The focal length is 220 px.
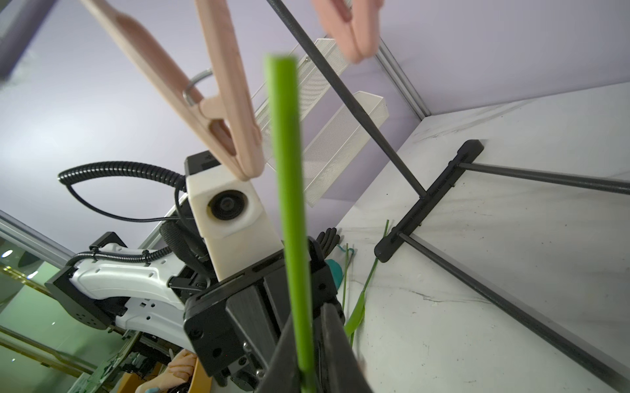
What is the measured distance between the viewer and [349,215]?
2.297ft

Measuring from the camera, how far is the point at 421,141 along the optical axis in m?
0.66

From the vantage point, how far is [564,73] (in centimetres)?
41.0

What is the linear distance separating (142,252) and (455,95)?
80.0 cm

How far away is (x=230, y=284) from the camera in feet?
0.49

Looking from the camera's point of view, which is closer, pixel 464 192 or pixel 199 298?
pixel 199 298

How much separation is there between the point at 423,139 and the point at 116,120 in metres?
0.84

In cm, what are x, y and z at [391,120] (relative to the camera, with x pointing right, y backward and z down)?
(27.5, -75.8, -22.9)

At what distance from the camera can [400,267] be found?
43.4 centimetres

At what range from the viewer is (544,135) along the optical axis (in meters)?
0.38

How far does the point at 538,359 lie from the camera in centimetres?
23.2

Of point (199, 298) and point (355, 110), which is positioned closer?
point (199, 298)

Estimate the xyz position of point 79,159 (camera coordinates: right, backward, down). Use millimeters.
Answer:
(-592, -562, -76)

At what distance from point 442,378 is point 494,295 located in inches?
4.66

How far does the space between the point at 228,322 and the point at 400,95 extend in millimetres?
802

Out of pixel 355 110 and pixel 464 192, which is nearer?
pixel 355 110

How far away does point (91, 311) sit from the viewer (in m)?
0.33

